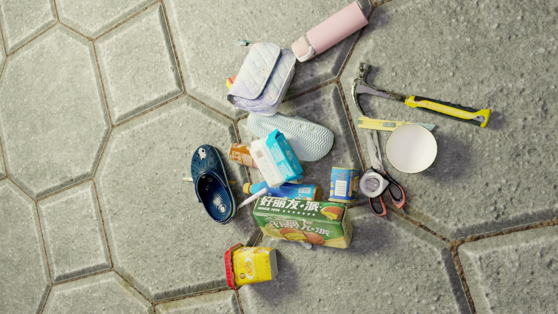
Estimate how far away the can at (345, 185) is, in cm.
99.5
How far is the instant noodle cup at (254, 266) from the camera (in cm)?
110.4
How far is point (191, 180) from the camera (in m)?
1.21
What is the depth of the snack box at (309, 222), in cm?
103.1
